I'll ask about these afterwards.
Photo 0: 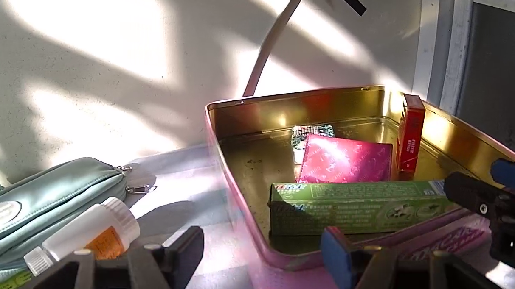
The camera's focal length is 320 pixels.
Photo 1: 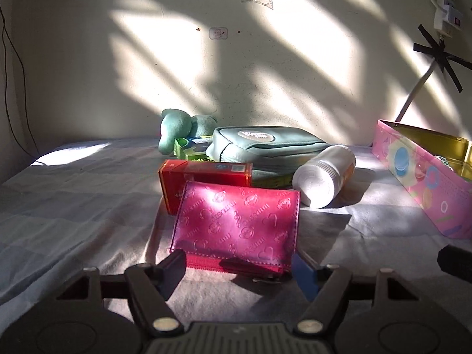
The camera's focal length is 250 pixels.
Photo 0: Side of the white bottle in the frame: left.
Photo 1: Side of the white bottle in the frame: right.
